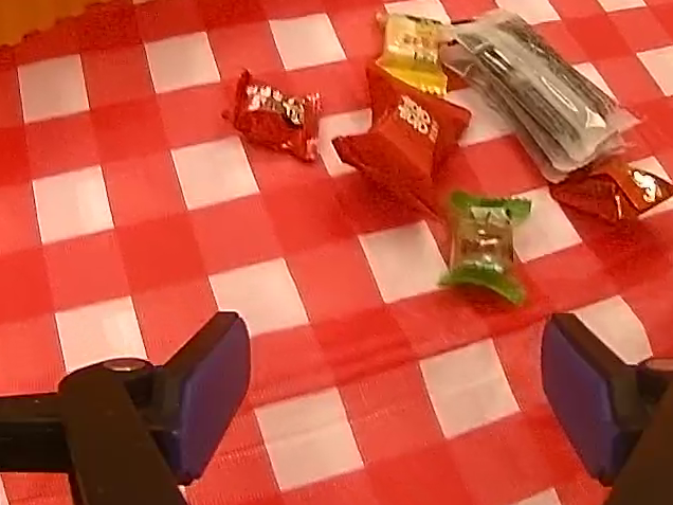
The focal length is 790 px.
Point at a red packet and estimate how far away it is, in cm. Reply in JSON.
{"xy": [267, 119], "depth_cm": 29.4}
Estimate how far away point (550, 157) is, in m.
0.309
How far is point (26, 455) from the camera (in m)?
0.085
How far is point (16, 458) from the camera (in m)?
0.084
